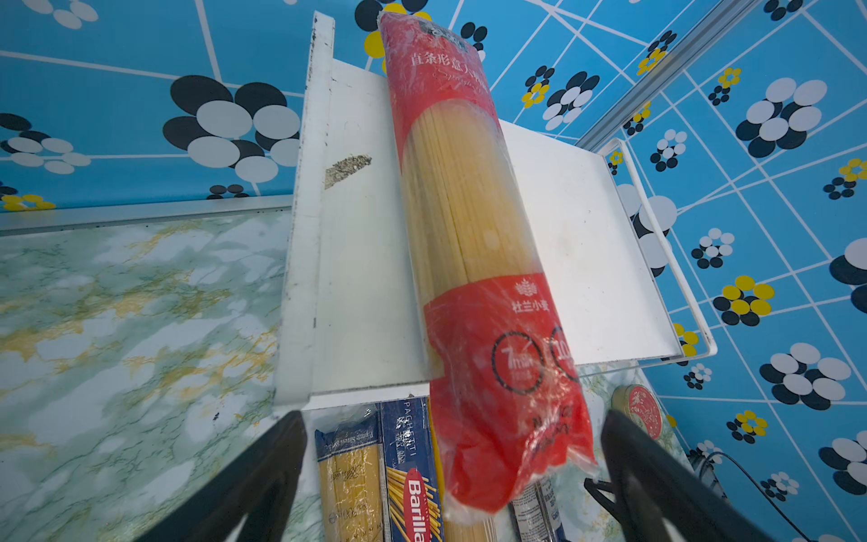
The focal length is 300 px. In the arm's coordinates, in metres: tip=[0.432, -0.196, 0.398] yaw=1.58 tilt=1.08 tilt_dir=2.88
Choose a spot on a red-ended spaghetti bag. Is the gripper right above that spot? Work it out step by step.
Red-ended spaghetti bag: at (468, 212)
Spot straight below the gripper: (317, 446)
Error right in the image ~ 0.014 m
Error up in the image ~ 0.088 m
Image right, in the arm's axes = (cos(yaw), sin(yaw)) = (cos(1.58), sin(1.58)) = (-0.009, 1.000)
Image up, in the arm's axes = (-sin(yaw), cos(yaw)) = (-1.000, -0.009)
Move = error right * image right + error up * image up = 0.014 * (-0.009, 1.000) + 0.088 * (-1.000, -0.009) = (-0.088, 0.013) m
Goal = tip + move = (0.432, -0.196) + (-0.088, 0.013) = (0.344, -0.183) m
Distance to move = sqrt((-0.088)**2 + 0.013**2) = 0.089 m
Lined up (within 0.02 m)? 0.089 >= 0.02, so no
